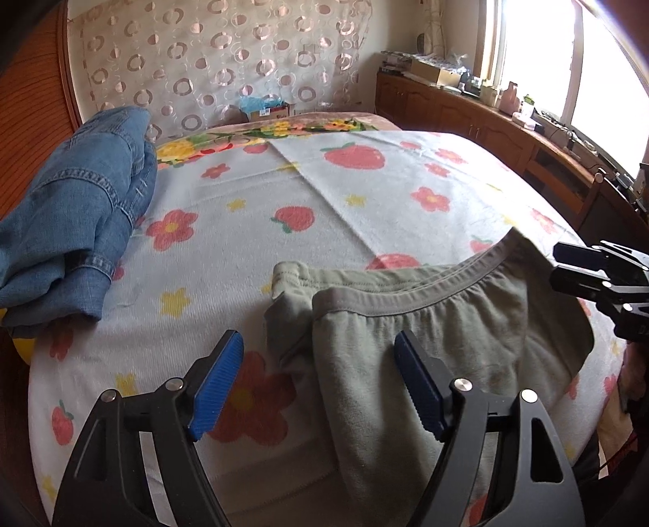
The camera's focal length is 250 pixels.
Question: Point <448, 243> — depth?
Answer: About 184 millimetres from the camera.

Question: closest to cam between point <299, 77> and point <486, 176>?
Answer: Point <486, 176> is in front.

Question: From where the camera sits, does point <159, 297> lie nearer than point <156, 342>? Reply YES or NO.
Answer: NO

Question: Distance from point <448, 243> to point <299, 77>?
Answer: That's roughly 1912 millimetres.

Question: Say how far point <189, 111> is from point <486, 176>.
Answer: Close to 1882 millimetres.

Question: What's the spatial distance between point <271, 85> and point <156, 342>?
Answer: I get 1937 millimetres.

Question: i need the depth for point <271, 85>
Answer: 1433 millimetres.

